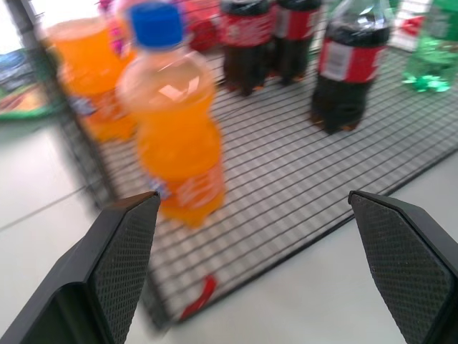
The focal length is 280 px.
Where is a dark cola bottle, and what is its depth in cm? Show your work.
Location: (247, 19)
Opposite edges: (222, 47), (268, 47)
Size in the image = 268 − 222 = 46 px
Physical size ≈ 5.4 cm
Depth = focal length × physical size ÷ size in the image = 280 × 5.4 ÷ 46 = 32.9 cm
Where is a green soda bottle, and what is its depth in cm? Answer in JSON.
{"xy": [431, 69], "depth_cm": 33.8}
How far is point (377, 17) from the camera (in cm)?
24.0
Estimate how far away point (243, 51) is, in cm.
32.5
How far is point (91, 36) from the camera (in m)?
0.241
